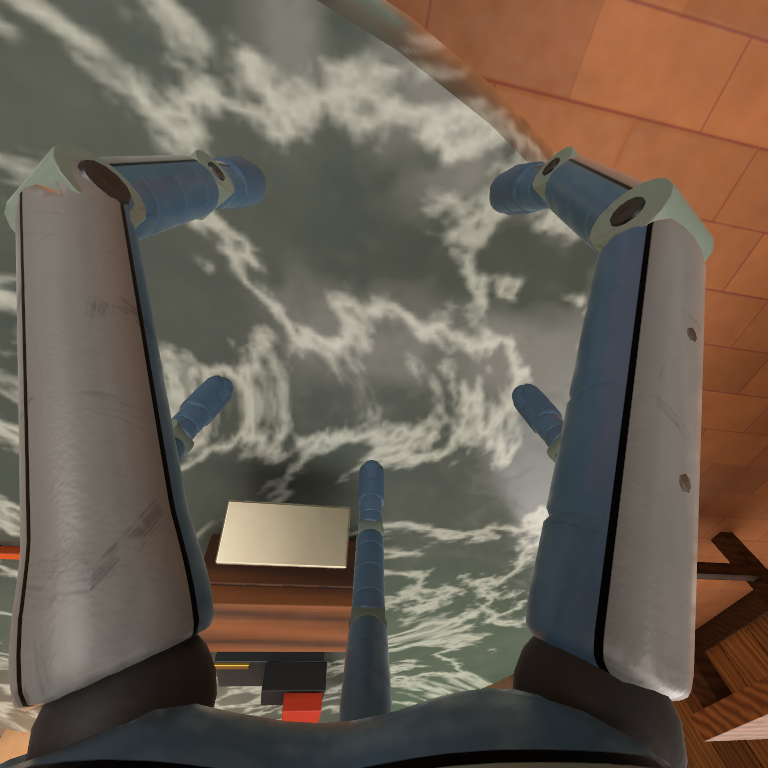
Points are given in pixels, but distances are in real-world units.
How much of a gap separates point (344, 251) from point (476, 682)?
81.8 cm

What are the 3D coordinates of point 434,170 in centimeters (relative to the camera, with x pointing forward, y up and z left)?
(20.7, 12.2, -2.9)

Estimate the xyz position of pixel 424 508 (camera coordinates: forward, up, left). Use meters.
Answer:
(0.381, -0.130, -0.042)

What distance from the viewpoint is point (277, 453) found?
324 millimetres

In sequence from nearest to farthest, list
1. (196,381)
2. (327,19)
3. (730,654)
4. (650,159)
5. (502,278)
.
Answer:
1. (327,19)
2. (502,278)
3. (196,381)
4. (650,159)
5. (730,654)

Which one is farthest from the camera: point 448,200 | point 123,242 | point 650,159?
point 650,159

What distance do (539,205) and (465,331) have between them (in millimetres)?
158

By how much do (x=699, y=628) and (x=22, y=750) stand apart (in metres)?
4.205

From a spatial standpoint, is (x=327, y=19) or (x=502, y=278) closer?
(x=327, y=19)

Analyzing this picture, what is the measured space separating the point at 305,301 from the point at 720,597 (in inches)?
137.28

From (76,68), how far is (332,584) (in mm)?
397

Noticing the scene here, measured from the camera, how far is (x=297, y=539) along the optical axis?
11.45 inches

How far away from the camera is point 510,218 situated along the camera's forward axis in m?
0.224

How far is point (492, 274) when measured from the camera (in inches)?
9.59

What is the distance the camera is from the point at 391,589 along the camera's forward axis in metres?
0.472

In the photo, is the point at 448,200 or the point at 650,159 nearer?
the point at 448,200

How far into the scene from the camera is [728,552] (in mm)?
1912

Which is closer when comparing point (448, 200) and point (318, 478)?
point (448, 200)

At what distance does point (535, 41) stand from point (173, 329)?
3.327 ft

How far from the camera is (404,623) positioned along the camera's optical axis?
52.9cm

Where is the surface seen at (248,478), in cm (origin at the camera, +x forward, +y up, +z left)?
(34.0, -8.8, 12.6)

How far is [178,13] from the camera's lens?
16.6 centimetres

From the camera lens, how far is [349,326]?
0.259m
